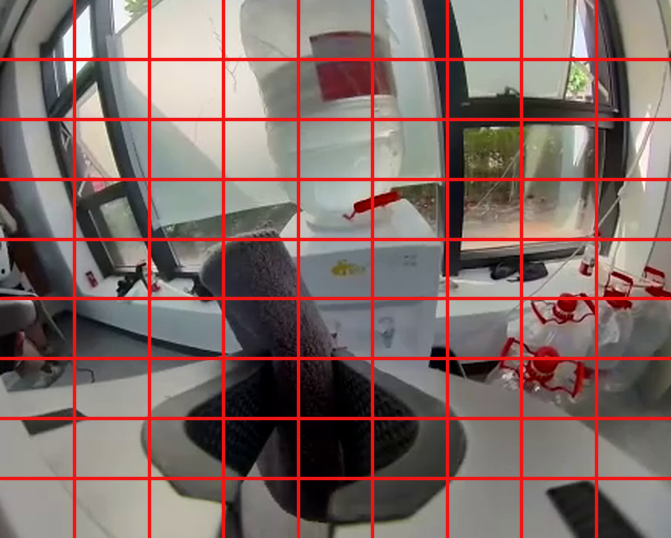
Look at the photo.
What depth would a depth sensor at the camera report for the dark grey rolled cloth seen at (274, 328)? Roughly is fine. ~9 cm
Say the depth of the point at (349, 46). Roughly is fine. ~24 cm
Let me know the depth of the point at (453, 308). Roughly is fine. ~87 cm
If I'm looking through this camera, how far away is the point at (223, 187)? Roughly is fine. ~105 cm
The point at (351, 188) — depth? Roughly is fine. ~37 cm
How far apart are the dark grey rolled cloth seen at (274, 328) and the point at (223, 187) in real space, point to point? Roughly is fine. ~119 cm
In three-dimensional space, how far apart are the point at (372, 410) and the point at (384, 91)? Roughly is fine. ~40 cm
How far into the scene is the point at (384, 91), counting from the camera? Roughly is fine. ~30 cm
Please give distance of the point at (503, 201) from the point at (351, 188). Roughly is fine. ~96 cm
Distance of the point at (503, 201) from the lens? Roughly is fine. ~93 cm
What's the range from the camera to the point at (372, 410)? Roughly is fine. ~8 cm
